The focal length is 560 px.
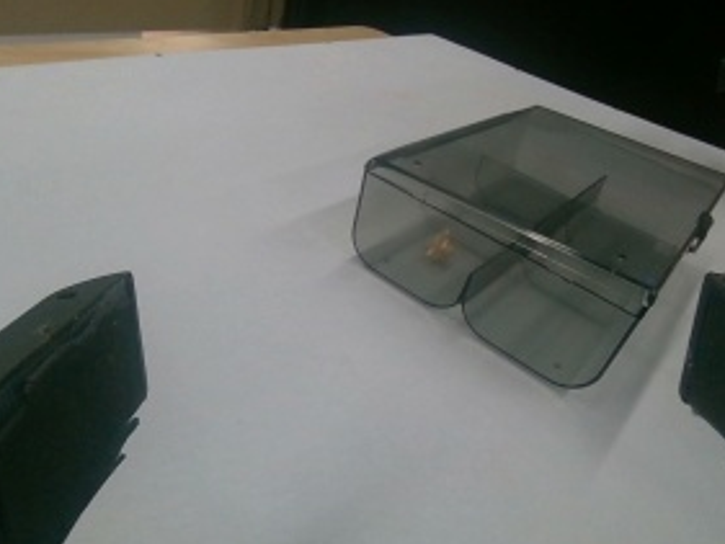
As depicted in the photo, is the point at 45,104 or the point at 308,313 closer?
the point at 308,313

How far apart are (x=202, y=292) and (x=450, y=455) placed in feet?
0.371

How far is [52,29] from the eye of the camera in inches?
55.86

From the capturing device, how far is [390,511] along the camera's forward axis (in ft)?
0.530

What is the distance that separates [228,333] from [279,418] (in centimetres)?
4.3

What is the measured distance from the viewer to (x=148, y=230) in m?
0.248

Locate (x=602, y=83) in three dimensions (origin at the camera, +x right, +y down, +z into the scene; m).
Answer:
(0.433, -0.340, 1.021)

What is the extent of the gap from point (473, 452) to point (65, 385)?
0.482 feet

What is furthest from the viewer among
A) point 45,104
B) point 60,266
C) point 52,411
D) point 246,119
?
point 246,119

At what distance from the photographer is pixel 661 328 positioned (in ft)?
0.900

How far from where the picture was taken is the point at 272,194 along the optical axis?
29.9 cm

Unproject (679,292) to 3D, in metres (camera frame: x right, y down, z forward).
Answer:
(0.174, 0.011, 0.309)

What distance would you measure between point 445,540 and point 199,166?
0.229 meters

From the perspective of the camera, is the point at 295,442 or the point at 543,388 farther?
the point at 543,388

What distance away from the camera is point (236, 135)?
0.349 m

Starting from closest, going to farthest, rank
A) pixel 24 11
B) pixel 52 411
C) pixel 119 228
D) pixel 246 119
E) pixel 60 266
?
pixel 52 411 < pixel 60 266 < pixel 119 228 < pixel 246 119 < pixel 24 11

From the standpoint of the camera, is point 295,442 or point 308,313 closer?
point 295,442

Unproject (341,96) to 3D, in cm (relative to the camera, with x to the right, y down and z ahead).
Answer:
(-1.7, -14.1, 45.4)

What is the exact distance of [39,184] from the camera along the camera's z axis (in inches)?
10.16

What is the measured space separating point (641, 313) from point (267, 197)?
0.187 meters

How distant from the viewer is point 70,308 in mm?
75

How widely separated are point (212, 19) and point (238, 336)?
1.744 meters

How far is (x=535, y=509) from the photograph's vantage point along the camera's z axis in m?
0.173
